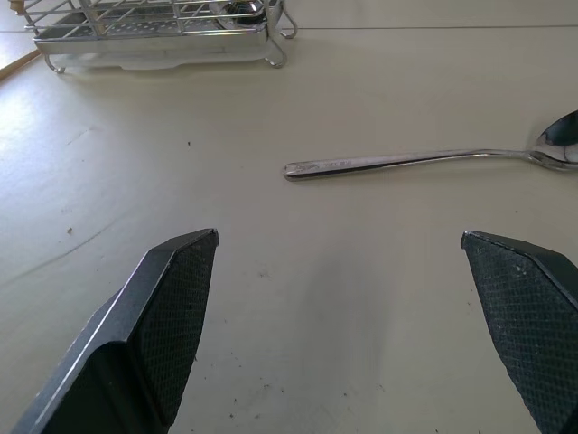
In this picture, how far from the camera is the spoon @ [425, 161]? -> 186 mm
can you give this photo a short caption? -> a gripper reaches over a pale surface with a metal spoon and a wire rack on it.
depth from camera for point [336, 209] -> 172 mm
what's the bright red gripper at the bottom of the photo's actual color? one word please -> black
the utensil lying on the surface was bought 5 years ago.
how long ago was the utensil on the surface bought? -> 5 years ago
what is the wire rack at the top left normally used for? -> it's normally used for holding dishes or utensils while they drain and dry.
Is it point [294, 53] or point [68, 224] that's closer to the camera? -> Point [68, 224]
